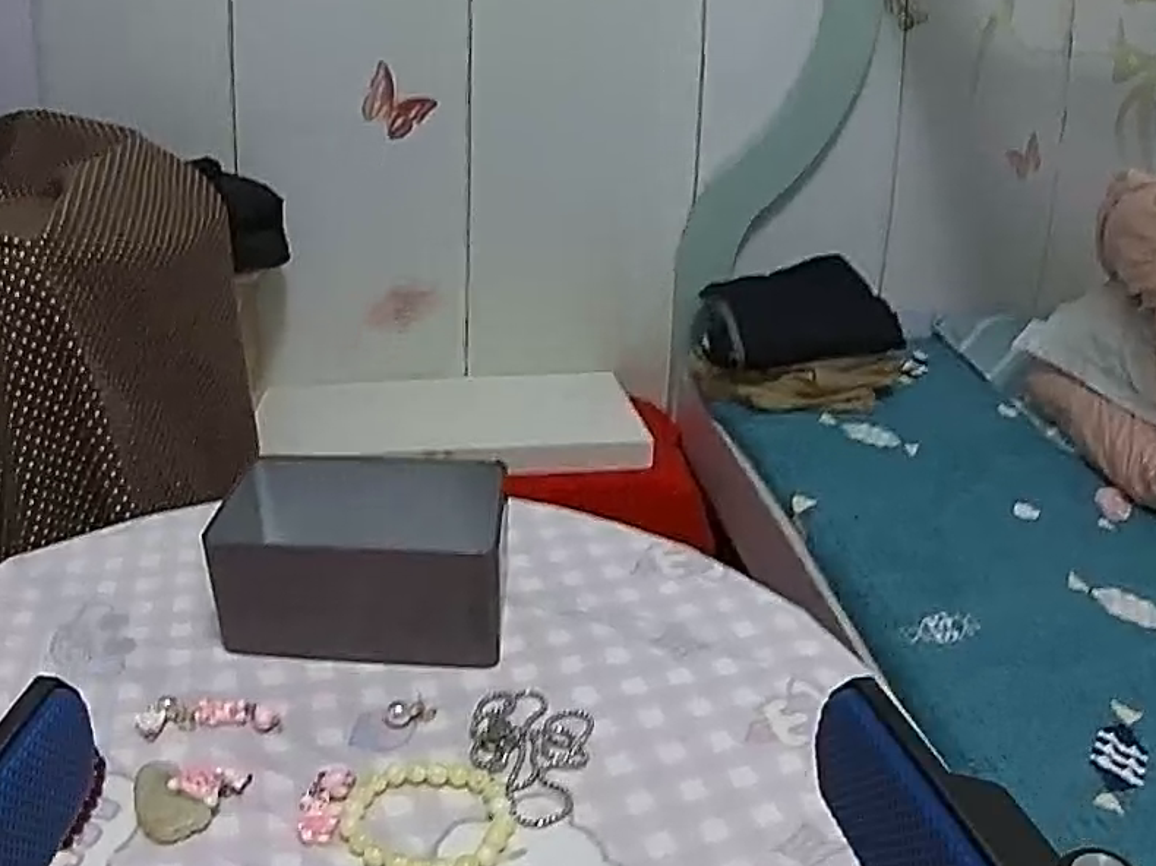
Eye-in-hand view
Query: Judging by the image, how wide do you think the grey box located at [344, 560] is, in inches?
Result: 5.6
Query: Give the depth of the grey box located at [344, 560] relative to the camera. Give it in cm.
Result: 41.6
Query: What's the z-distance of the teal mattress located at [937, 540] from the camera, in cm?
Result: 101.1
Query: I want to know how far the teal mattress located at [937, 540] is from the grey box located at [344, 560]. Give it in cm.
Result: 88.9
